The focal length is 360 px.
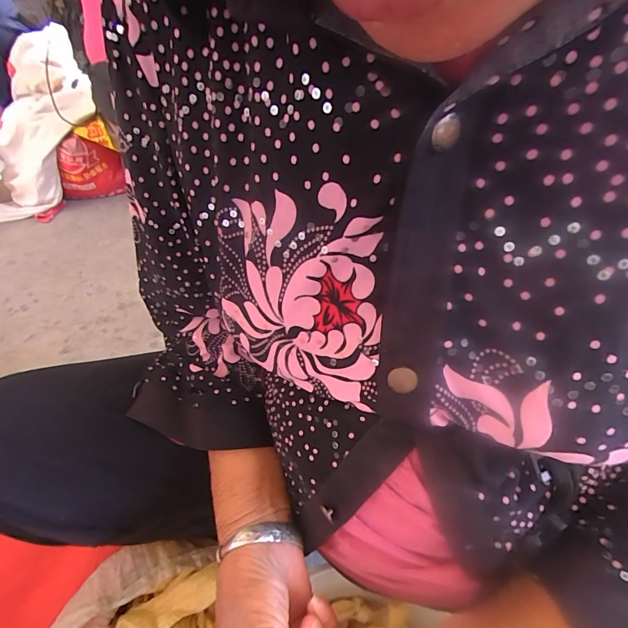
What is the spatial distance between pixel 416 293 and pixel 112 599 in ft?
1.309

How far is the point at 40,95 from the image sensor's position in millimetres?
1112

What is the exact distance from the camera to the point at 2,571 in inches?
16.81

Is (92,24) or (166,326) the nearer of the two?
(166,326)

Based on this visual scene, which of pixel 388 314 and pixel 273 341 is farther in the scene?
pixel 273 341

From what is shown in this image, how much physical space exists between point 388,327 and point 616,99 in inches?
4.04

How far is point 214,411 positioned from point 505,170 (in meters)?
0.232

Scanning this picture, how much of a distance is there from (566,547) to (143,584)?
35.3 cm

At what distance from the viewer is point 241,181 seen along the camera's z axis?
180 mm

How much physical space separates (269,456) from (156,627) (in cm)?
22.5

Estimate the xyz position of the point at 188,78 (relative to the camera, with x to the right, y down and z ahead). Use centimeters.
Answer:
(-6.1, -11.3, 17.3)

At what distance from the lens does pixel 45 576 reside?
16.82 inches

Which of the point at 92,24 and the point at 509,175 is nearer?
the point at 509,175

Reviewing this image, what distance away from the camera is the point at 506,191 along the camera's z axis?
130 mm

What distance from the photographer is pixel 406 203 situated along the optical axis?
0.133m

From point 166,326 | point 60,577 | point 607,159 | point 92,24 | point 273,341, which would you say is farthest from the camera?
point 92,24

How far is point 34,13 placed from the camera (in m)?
1.965

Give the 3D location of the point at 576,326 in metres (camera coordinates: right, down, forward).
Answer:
(0.098, 0.005, 0.136)

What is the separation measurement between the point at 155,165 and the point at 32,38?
3.891 ft

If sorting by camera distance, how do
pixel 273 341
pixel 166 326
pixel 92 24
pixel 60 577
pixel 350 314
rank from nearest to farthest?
1. pixel 350 314
2. pixel 273 341
3. pixel 166 326
4. pixel 60 577
5. pixel 92 24

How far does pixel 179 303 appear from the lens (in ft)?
0.918

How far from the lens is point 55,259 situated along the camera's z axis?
107.0cm

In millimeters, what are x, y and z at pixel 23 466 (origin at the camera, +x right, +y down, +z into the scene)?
(-217, 113, 266)
